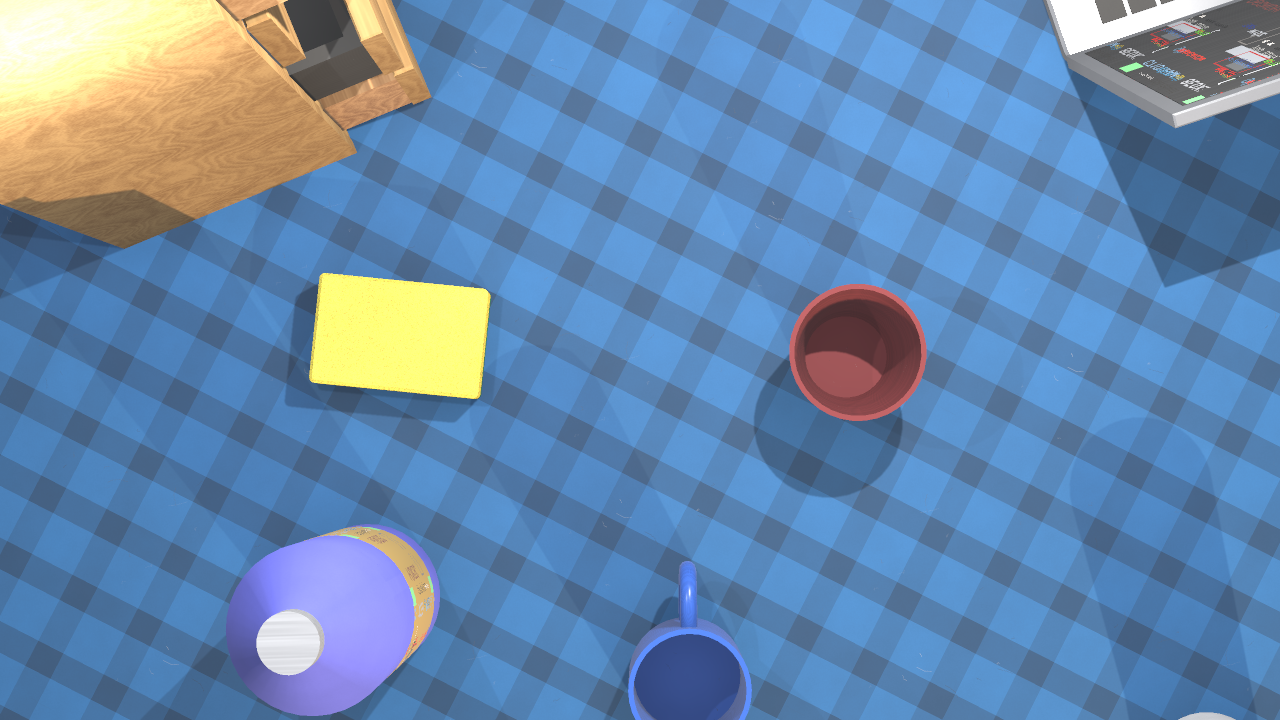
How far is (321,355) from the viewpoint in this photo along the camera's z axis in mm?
1339

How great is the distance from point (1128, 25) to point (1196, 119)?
0.199 m

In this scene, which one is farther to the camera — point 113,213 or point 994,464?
point 994,464

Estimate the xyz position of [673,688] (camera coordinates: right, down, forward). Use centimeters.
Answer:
(2.0, 20.0, 135.9)

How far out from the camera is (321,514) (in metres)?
1.366

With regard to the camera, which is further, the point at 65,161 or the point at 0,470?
the point at 0,470

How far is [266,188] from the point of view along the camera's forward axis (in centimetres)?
136.7

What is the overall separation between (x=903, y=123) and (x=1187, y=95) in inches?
8.56

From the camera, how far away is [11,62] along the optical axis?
867mm

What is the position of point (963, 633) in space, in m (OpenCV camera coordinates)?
(0.198, 0.167, 1.364)

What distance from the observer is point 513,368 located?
1.369 metres

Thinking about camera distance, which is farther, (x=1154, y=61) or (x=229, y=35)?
(x=1154, y=61)

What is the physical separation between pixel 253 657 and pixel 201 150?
27.1 centimetres

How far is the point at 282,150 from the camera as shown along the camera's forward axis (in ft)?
4.161

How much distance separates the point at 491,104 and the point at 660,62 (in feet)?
0.352

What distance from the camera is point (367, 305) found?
134.0cm

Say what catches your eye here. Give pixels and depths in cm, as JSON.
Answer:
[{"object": "sponge", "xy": [400, 336], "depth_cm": 134.0}, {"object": "cup", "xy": [857, 352], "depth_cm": 136.5}]

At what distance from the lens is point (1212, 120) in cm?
137.4
